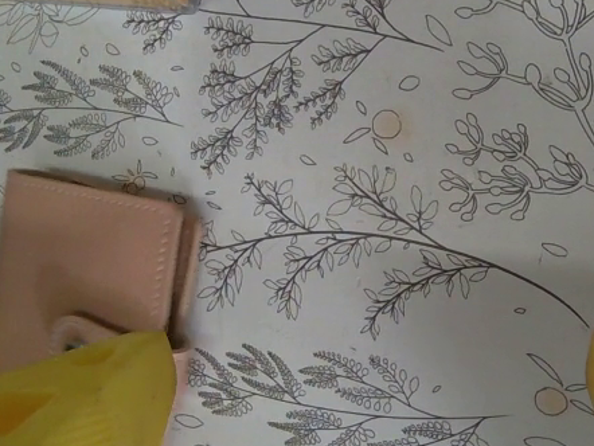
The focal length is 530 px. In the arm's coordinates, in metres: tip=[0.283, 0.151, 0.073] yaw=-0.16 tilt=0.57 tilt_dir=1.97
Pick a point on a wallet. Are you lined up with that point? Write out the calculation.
Wallet: pixel (90, 268)
Where the gripper would land: (447, 284)
Error right in the picture ≈ -0.117 m
Error up in the picture ≈ 0.002 m
Picture right, in the arm's axes = (cos(yaw), sin(yaw)) = (cos(-0.16), sin(-0.16)) = (0.987, -0.159)
Picture up, in the arm's axes = (-sin(yaw), cos(yaw)) = (0.159, 0.987)
Move = error right × picture right + error up × picture up = -0.117 × (0.987, -0.159) + 0.002 × (0.159, 0.987) = (-0.115, 0.021) m
Goal = tip + move = (0.283, 0.151) + (-0.115, 0.021) = (0.168, 0.172) m
Length of the move = √((-0.115)² + 0.021²) = 0.117 m
Lined up (within 0.02 m)? 0.117 ≥ 0.02, so no
